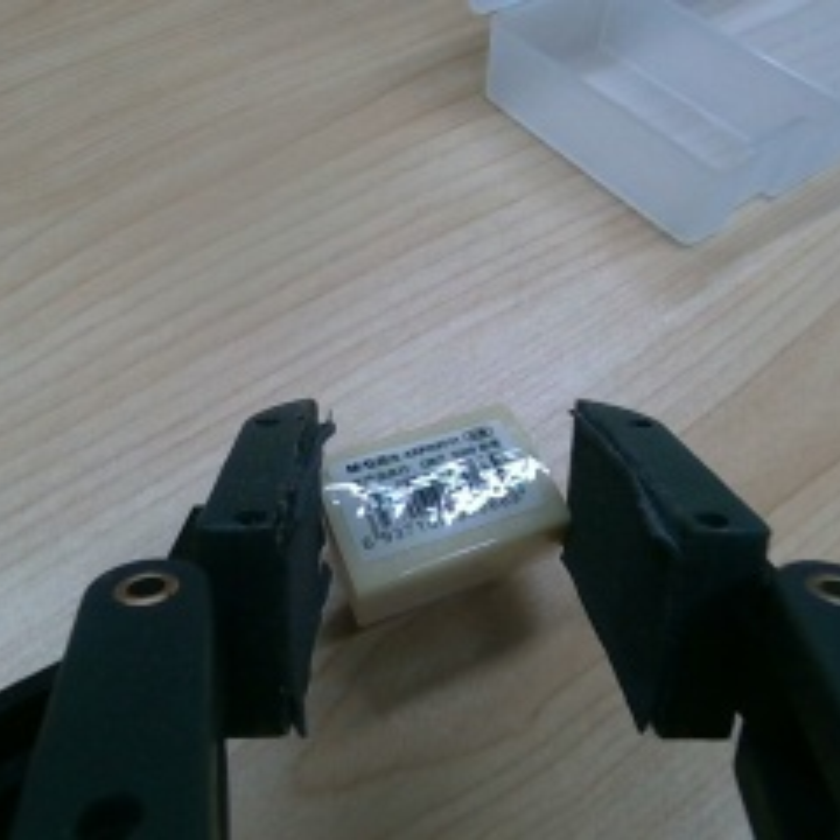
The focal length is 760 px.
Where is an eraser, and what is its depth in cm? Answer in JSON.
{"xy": [446, 509], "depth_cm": 9.2}
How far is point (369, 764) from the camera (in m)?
0.107
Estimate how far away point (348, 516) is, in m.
0.090
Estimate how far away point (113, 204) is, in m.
0.171
